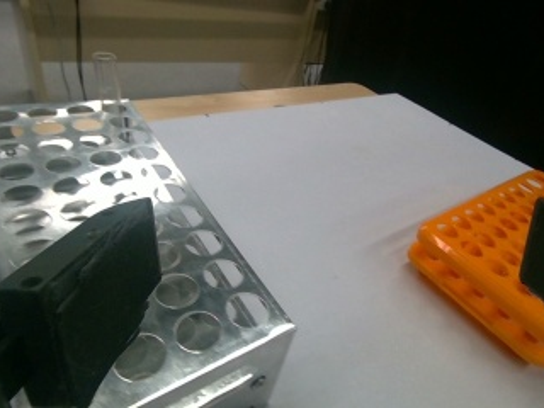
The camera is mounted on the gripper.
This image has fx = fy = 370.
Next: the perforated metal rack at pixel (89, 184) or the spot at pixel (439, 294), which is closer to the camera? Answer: perforated metal rack at pixel (89, 184)
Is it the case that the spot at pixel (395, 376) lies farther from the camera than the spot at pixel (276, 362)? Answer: Yes
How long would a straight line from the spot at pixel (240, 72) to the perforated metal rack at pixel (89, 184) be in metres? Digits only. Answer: 2.386
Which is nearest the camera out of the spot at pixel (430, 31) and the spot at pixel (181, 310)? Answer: spot at pixel (181, 310)
